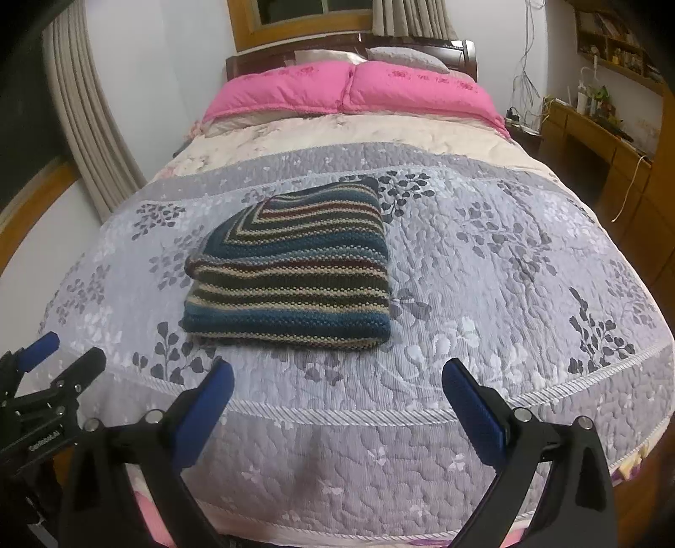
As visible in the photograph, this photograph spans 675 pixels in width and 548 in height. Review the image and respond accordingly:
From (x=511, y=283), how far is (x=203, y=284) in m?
0.41

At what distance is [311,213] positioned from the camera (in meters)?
0.35

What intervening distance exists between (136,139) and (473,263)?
1821 mm

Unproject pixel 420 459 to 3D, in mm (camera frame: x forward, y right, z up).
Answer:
(204, 82, -169)

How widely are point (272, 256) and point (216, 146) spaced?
0.82 m

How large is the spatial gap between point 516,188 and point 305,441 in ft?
2.04

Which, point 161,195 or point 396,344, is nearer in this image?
point 396,344

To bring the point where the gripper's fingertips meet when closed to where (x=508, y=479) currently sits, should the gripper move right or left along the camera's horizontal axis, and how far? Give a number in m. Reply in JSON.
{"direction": "right", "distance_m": 0.042}

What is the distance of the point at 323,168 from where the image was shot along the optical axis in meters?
0.56

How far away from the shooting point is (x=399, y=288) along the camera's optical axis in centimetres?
32.7

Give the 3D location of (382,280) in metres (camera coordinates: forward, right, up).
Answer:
(0.279, 0.050, 0.008)

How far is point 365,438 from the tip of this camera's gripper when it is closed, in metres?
0.15

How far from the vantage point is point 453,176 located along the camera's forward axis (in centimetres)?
47.7

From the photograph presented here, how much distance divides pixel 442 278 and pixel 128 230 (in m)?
0.74

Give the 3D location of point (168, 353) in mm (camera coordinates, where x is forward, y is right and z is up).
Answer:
(302, -238, -93)

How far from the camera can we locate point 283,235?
1.083ft

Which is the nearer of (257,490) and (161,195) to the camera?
(257,490)

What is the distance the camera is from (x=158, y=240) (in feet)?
1.60

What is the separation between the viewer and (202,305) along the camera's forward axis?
0.28 m

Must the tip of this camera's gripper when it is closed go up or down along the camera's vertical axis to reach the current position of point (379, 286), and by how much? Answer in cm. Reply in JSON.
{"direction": "up", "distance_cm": 3.8}

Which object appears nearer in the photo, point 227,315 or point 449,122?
point 227,315

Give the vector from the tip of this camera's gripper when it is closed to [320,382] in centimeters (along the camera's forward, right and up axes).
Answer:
(13.5, -1.9, -6.6)

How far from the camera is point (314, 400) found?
253 millimetres

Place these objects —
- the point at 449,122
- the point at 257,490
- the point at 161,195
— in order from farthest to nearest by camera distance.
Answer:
the point at 449,122 → the point at 161,195 → the point at 257,490

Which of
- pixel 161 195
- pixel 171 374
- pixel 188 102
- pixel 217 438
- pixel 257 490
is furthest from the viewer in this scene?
pixel 188 102

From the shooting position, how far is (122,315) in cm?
34.9

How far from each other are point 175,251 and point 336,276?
0.37m
